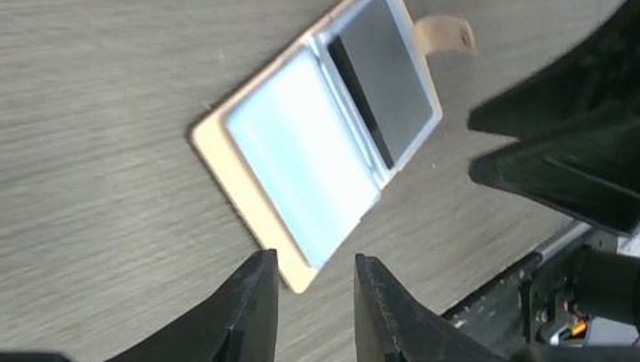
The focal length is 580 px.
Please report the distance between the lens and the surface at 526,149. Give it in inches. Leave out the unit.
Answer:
10.6
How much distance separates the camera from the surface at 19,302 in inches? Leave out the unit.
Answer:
8.1
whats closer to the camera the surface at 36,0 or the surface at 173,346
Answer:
surface at 173,346
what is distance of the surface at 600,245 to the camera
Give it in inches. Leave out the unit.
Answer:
22.8
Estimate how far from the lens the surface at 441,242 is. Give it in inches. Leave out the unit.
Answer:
15.5
